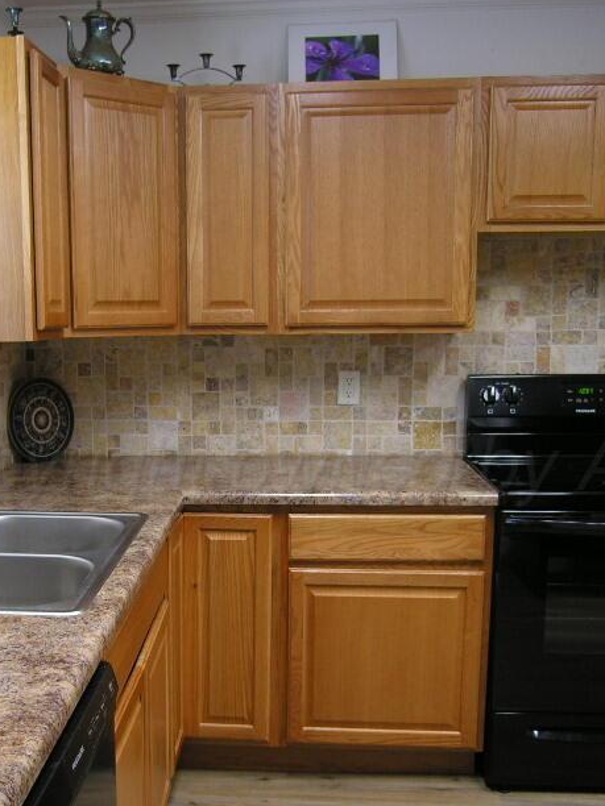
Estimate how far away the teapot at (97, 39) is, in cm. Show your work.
Endpoints: (66, 39), (134, 39)
Physical size ≈ 20.2 cm
Size in pixels = 134 − 66 = 68 px
Focal length ≈ 940 px
Depth = focal length × physical size / size in pixels = 940 × 20.2 / 68 = 279.2 cm
